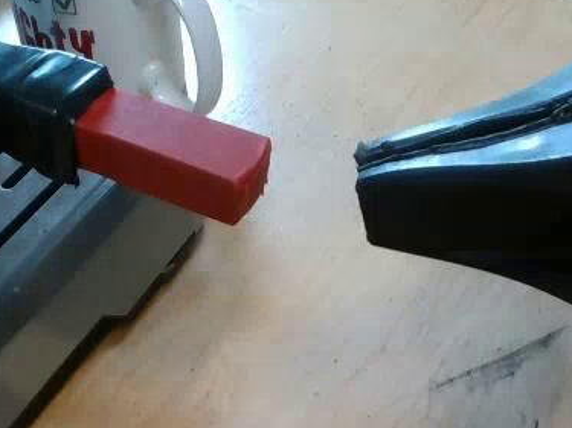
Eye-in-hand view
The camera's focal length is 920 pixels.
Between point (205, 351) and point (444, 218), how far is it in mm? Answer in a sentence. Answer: Taking depth into account, point (444, 218) and point (205, 351) are 194 millimetres apart.
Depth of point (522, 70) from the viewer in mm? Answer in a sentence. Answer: The range from the camera to point (522, 70) is 541 millimetres.
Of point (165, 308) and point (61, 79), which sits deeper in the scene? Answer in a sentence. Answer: Of the two, point (165, 308) and point (61, 79), the farther is point (165, 308).
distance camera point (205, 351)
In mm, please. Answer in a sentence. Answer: The camera's distance to point (205, 351) comes out to 384 millimetres.
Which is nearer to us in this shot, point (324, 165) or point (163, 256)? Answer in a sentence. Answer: Looking at point (324, 165) and point (163, 256), the camera sits closer to point (163, 256).
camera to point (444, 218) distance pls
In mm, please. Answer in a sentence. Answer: Point (444, 218) sits 211 millimetres from the camera.
